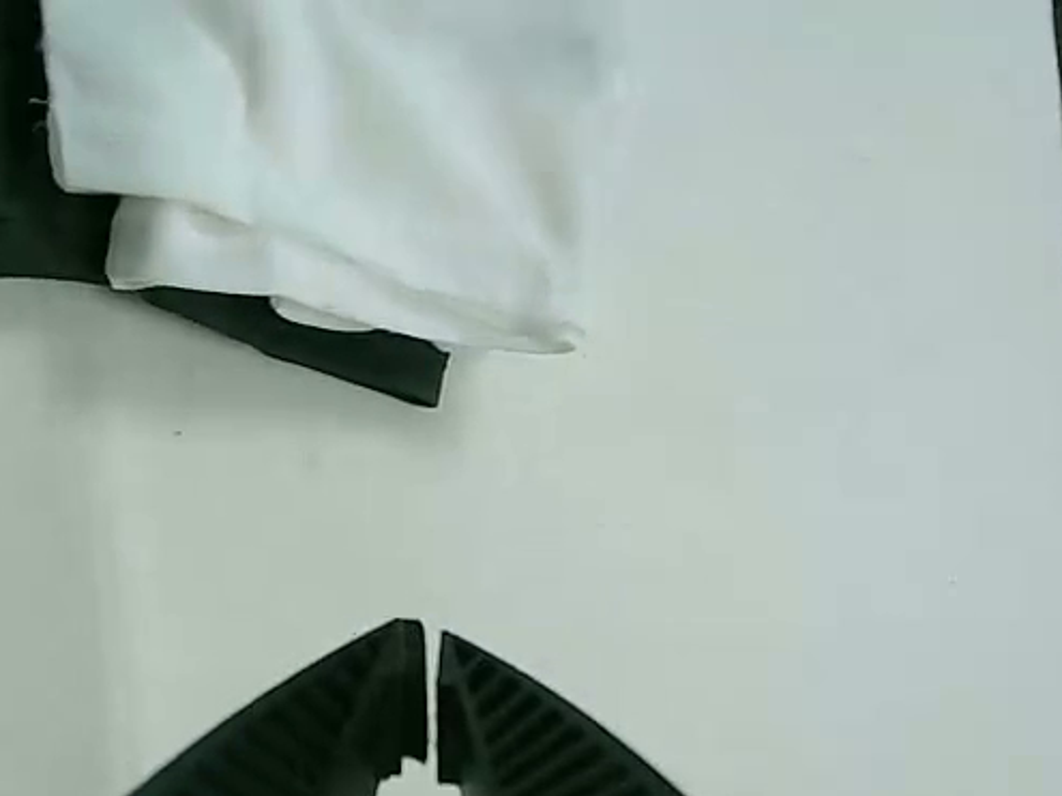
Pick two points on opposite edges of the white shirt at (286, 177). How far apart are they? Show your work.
Physical size: about 12.6 cm
Edge pixels: (54, 177), (576, 177)
Size in pixels = 576 - 54 = 522 px
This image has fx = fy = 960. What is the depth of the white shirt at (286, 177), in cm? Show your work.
Distance = focal length * physical size / size in pixels = 960 * 12.6 / 522 = 23.2 cm
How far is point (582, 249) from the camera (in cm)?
25.4
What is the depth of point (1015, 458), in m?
0.382
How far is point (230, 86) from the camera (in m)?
0.222
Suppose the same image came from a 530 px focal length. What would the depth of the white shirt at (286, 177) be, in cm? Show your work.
Distance = focal length * physical size / size in pixels = 530 * 12.6 / 522 = 12.8 cm
